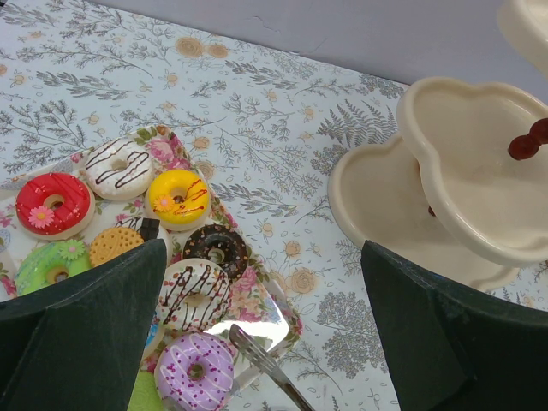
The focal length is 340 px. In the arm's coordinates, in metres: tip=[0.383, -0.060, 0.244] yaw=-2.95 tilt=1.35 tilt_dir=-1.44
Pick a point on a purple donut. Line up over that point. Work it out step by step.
Purple donut: at (194, 370)
Going straight down, the gripper lands at: (215, 312)
Gap right in the image ~ -0.011 m
Gap up in the image ~ -0.047 m
Image right, in the arm's axes = (cos(yaw), sin(yaw)) = (cos(-2.95), sin(-2.95)) = (-0.982, -0.190)
Image up, in the arm's axes = (-sin(yaw), cos(yaw)) = (0.190, -0.982)
Move = gap right * image right + gap up * image up = -0.011 * (-0.982, -0.190) + (-0.047) * (0.190, -0.982) = (0.002, 0.048) m
New position = tip + move = (0.383, -0.060) + (0.002, 0.048) = (0.385, -0.012) m
Distance to move = sqrt(0.002**2 + 0.048**2) = 0.048 m
Lined up to begin with (within 0.02 m)? 0.048 >= 0.02, so no
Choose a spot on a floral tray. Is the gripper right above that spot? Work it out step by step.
Floral tray: at (261, 310)
Going straight down, the gripper lands at: (215, 312)
Gap right in the image ~ 0.053 m
Gap up in the image ~ 0.012 m
Image right, in the arm's axes = (cos(yaw), sin(yaw)) = (cos(-2.95), sin(-2.95)) = (-0.982, -0.190)
Image up, in the arm's axes = (-sin(yaw), cos(yaw)) = (0.190, -0.982)
Move = gap right * image right + gap up * image up = 0.053 * (-0.982, -0.190) + 0.012 * (0.190, -0.982) = (-0.050, -0.022) m
New position = tip + move = (0.383, -0.060) + (-0.050, -0.022) = (0.333, -0.082) m
Distance to move = sqrt((-0.050)**2 + (-0.022)**2) = 0.055 m
Lined up (within 0.02 m)? 0.055 >= 0.02, so no
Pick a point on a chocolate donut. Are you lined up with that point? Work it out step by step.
Chocolate donut: at (219, 237)
Going straight down, the gripper lands at: (215, 312)
Gap right in the image ~ 0.001 m
Gap up in the image ~ 0.077 m
Image right, in the arm's axes = (cos(yaw), sin(yaw)) = (cos(-2.95), sin(-2.95)) = (-0.982, -0.190)
Image up, in the arm's axes = (-sin(yaw), cos(yaw)) = (0.190, -0.982)
Move = gap right * image right + gap up * image up = 0.001 * (-0.982, -0.190) + 0.077 * (0.190, -0.982) = (0.014, -0.076) m
New position = tip + move = (0.383, -0.060) + (0.014, -0.076) = (0.397, -0.136) m
Distance to move = sqrt(0.014**2 + (-0.076)**2) = 0.077 m
Lined up (within 0.02 m)? 0.077 >= 0.02, so no
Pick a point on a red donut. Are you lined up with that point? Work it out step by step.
Red donut: at (54, 203)
Going straight down, the gripper lands at: (215, 312)
Gap right in the image ~ -0.162 m
Gap up in the image ~ 0.099 m
Image right, in the arm's axes = (cos(yaw), sin(yaw)) = (cos(-2.95), sin(-2.95)) = (-0.982, -0.190)
Image up, in the arm's axes = (-sin(yaw), cos(yaw)) = (0.190, -0.982)
Move = gap right * image right + gap up * image up = -0.162 * (-0.982, -0.190) + 0.099 * (0.190, -0.982) = (0.178, -0.066) m
New position = tip + move = (0.383, -0.060) + (0.178, -0.066) = (0.561, -0.126) m
Distance to move = sqrt(0.178**2 + (-0.066)**2) = 0.190 m
Lined up (within 0.02 m)? 0.190 >= 0.02, so no
